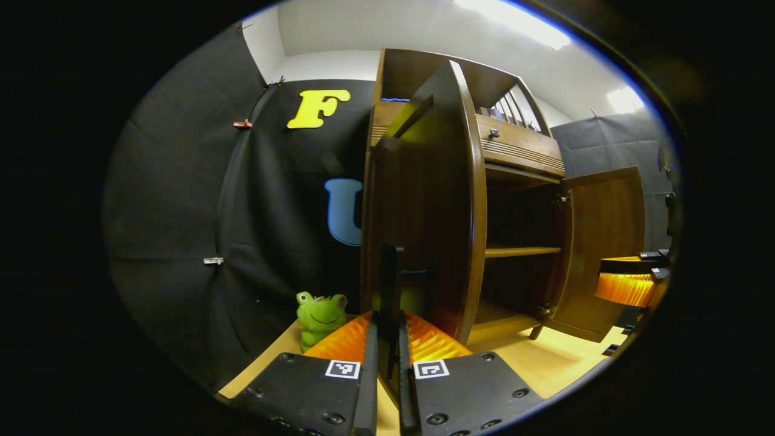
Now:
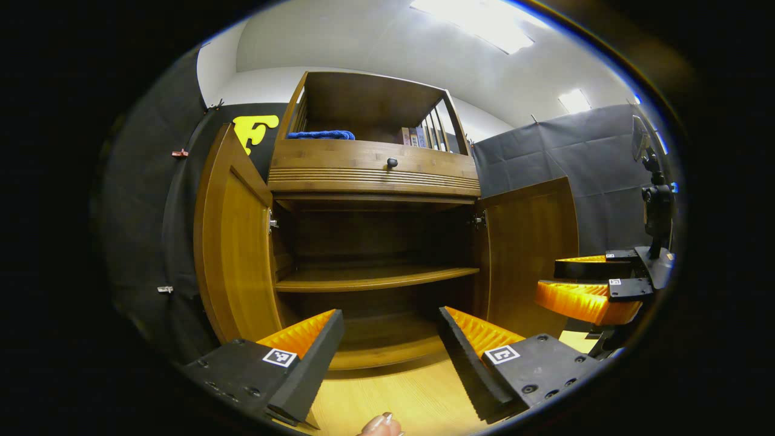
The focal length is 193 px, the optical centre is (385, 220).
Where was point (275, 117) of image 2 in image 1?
[345, 92]
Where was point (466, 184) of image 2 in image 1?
[553, 163]
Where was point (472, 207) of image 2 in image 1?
[557, 186]
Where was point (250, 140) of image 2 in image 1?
[322, 112]
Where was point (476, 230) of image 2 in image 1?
[559, 210]
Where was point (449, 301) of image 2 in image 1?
[521, 284]
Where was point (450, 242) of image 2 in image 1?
[531, 222]
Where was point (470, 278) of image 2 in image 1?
[548, 259]
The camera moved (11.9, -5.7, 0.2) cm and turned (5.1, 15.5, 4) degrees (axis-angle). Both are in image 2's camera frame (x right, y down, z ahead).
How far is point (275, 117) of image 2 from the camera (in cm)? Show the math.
In image 1: (345, 92)
Lens distortion: too large to triangulate
Depth ~ 80.0 cm
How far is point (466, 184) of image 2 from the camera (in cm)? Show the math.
In image 1: (553, 163)
Lens distortion: too large to triangulate
Depth ~ 49.8 cm
